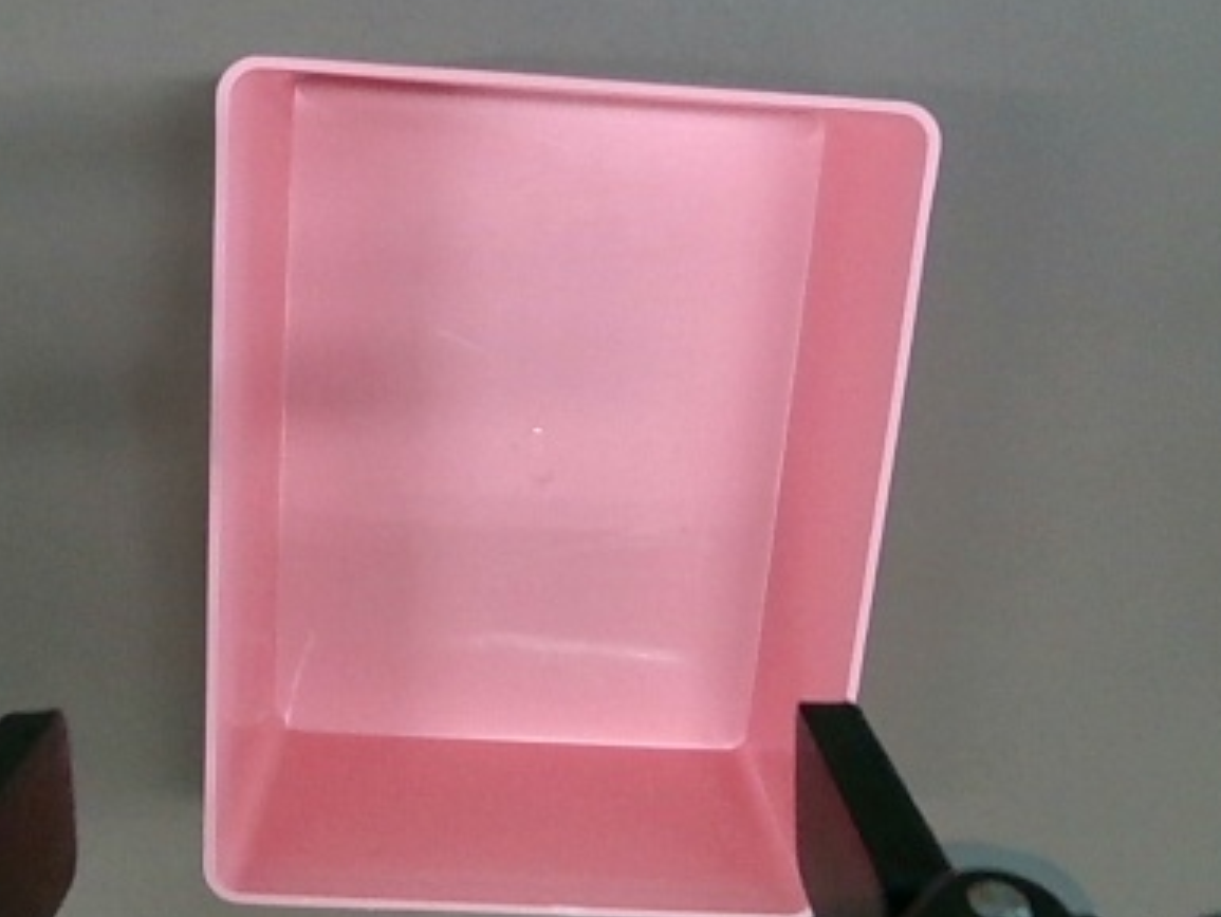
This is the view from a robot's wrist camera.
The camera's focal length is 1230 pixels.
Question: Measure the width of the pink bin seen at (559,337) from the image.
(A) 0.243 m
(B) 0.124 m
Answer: (A) 0.243 m

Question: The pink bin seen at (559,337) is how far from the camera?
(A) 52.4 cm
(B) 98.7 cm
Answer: (A) 52.4 cm

